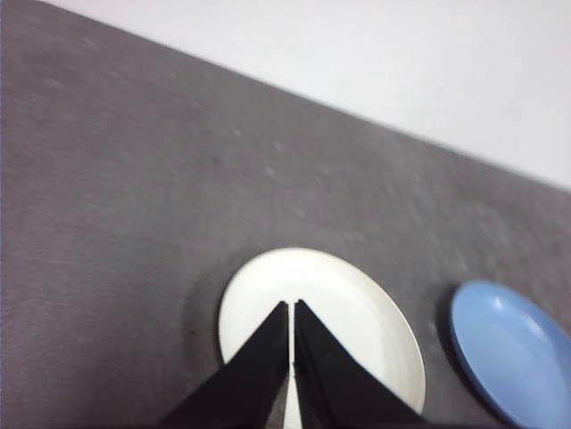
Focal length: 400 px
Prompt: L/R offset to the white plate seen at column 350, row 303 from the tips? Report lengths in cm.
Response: 6.1 cm right

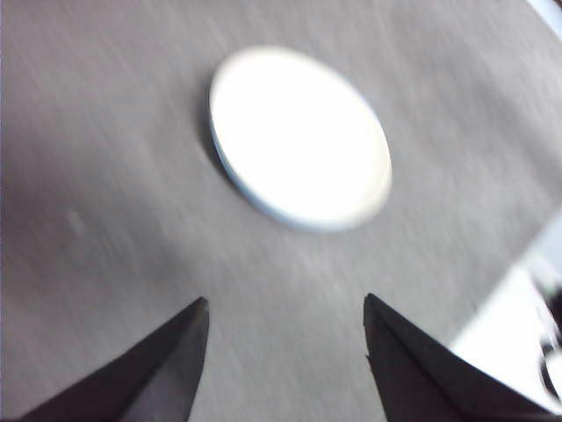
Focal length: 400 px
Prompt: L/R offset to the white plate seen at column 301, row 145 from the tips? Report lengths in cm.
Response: 1.4 cm right

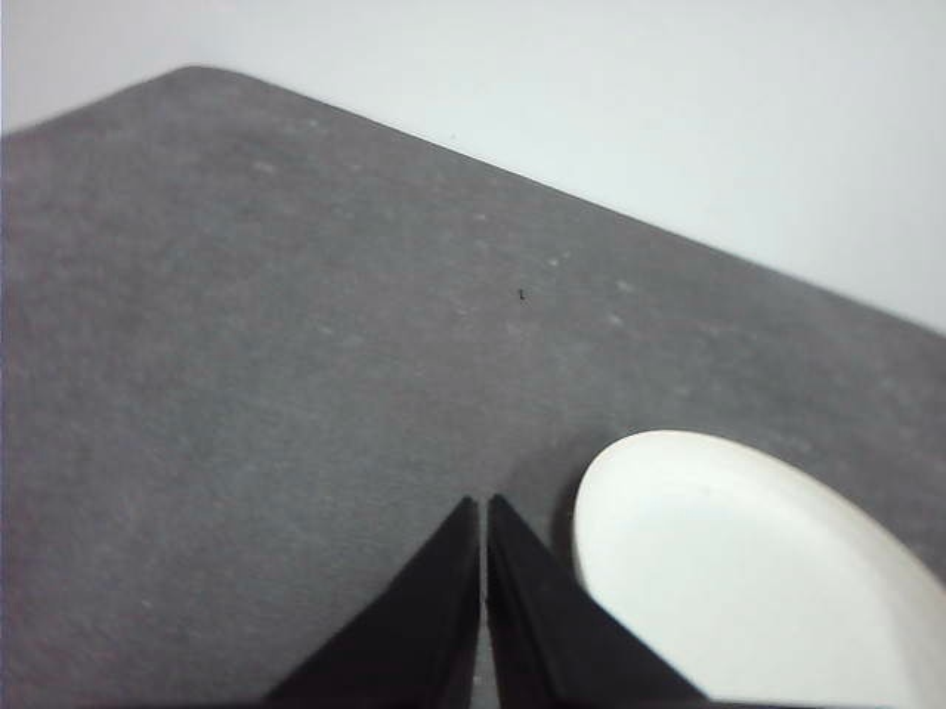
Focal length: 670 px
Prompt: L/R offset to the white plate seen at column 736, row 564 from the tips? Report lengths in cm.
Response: 12.0 cm right

